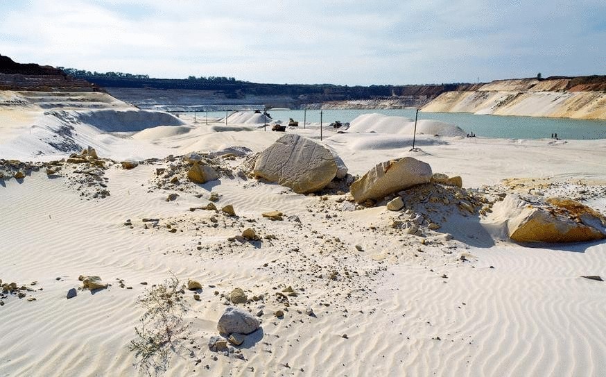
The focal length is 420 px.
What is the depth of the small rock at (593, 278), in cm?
609.0
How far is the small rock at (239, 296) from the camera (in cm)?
464.1
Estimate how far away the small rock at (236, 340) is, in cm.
388.3
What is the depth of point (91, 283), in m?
4.715
